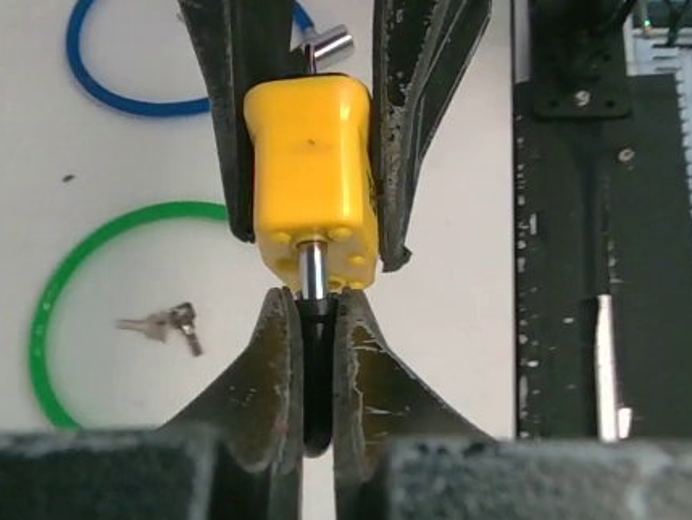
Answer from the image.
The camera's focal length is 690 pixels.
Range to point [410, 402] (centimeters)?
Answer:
8.7 cm
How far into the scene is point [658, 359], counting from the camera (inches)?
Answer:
17.9 in
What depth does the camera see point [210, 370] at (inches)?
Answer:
19.4 in
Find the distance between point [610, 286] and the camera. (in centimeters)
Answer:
47.1 cm
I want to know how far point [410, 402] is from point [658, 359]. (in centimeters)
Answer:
41.7 cm
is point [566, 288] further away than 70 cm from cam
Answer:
no
